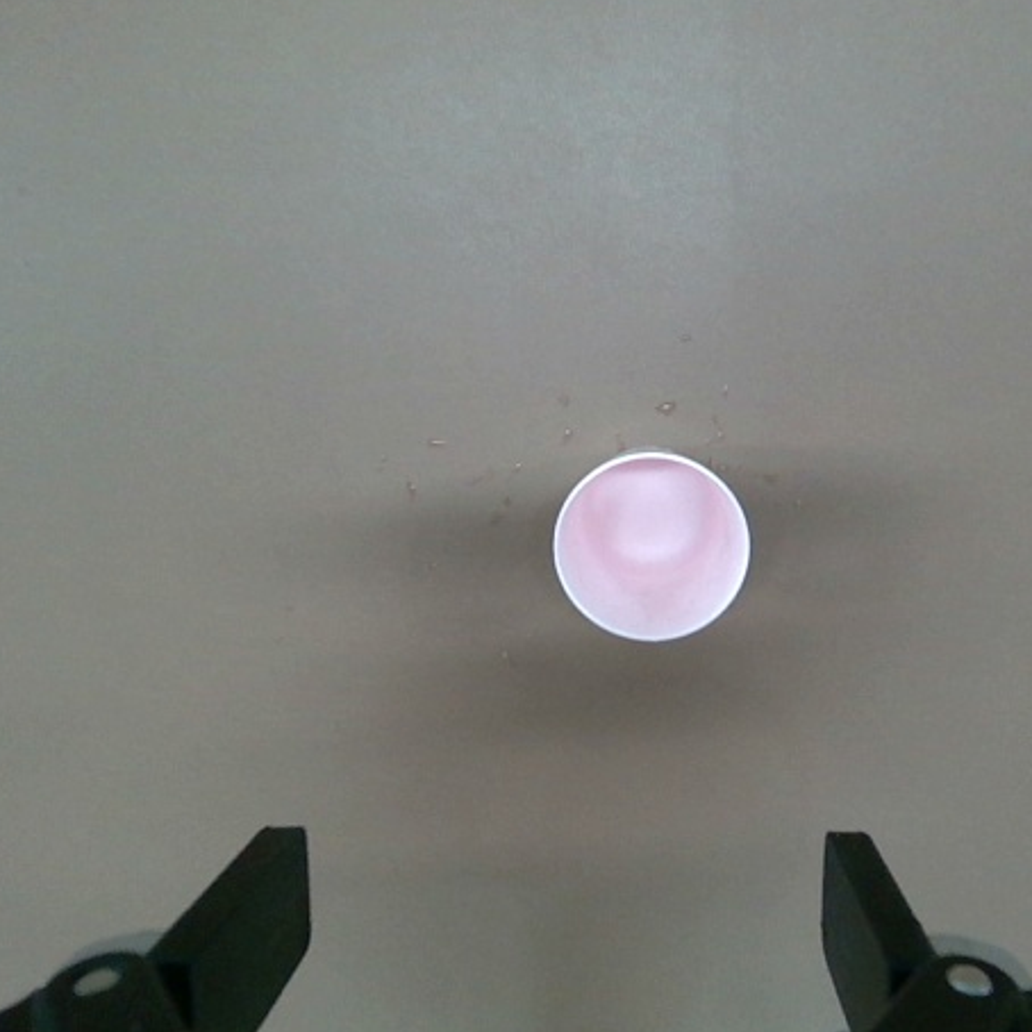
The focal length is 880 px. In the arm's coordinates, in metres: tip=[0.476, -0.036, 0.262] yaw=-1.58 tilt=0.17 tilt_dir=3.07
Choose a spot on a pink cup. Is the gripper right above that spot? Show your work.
Pink cup: pixel (655, 548)
Where the gripper would land: (607, 517)
Error right in the picture ≈ 0.021 m
Error up in the picture ≈ -0.019 m
Picture right, in the arm's axes = (cos(yaw), sin(yaw)) = (cos(-1.58), sin(-1.58)) = (-0.009, -1.000)
Picture up, in the arm's axes = (-sin(yaw), cos(yaw)) = (1.000, -0.009)
Move = error right * picture right + error up * picture up = 0.021 * (-0.009, -1.000) + (-0.019) * (1.000, -0.009) = (-0.019, -0.021) m
Goal = tip + move = (0.476, -0.036) + (-0.019, -0.021) = (0.457, -0.057) m
Length of the move = sqrt((-0.019)^2 + (-0.021)^2) = 0.028 m
Lined up (within 0.02 m)? 0.028 >= 0.02, so no
